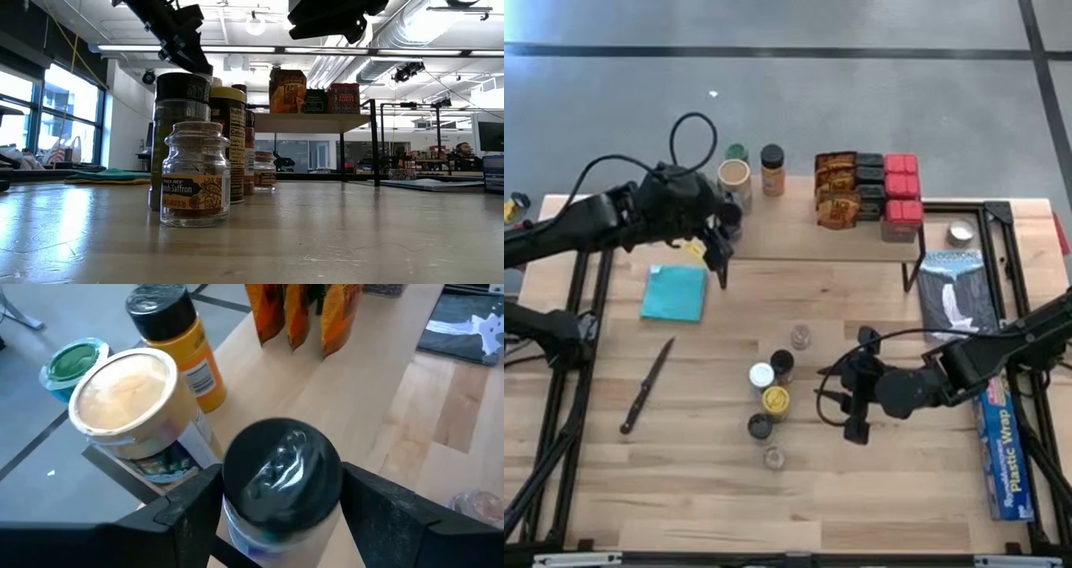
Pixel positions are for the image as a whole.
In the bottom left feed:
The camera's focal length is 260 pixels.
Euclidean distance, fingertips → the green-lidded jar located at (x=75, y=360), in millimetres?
144
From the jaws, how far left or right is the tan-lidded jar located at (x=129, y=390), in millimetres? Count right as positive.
-74
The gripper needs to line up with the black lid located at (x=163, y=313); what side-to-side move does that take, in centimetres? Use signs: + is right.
-7.0
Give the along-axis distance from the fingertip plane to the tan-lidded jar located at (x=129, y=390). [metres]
0.032
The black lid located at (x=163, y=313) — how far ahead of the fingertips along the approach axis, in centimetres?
8.6
